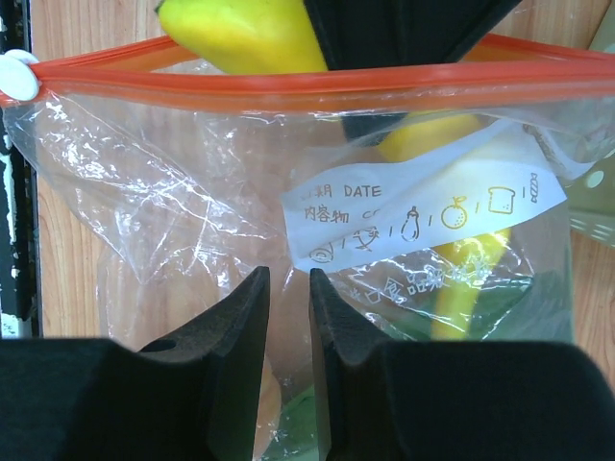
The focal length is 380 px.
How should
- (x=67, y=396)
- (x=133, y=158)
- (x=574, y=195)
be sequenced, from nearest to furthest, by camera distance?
(x=67, y=396) < (x=574, y=195) < (x=133, y=158)

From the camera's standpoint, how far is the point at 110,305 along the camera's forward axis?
0.212 m

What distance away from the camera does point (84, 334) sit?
0.213 metres

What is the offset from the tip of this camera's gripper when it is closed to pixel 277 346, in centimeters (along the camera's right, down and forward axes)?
(-1.0, 5.0, 6.9)

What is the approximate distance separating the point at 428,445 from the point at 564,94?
130mm

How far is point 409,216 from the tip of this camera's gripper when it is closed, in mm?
54

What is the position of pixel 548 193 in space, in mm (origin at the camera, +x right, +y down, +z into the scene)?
(99, -14, 151)

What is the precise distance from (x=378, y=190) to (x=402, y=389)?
0.121 m

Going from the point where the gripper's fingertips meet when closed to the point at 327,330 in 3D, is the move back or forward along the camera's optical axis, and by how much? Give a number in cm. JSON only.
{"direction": "back", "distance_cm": 6.4}

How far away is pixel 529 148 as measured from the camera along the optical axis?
14.7 centimetres

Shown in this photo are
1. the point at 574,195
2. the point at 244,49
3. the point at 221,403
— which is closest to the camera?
the point at 221,403

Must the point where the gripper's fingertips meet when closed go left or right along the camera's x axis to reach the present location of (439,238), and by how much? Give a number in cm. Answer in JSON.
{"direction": "right", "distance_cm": 6.2}

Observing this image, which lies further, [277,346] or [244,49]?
[277,346]

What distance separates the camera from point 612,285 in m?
0.242

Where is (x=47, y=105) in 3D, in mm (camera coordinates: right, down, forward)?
(-134, -64, 193)

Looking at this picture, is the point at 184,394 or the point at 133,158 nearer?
the point at 184,394

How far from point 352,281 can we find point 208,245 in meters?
0.083

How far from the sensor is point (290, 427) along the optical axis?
0.194 meters

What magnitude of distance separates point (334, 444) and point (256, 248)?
0.150m

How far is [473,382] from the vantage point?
0.031m

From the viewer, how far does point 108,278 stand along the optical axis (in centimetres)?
21.0

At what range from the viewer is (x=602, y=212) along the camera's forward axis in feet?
0.518

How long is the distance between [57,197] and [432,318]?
21.1cm

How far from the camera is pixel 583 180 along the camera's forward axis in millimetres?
173

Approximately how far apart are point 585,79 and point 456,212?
5.9 cm

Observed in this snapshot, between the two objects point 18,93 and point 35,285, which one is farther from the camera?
point 35,285

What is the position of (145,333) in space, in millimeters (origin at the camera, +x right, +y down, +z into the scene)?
(-93, 62, 216)
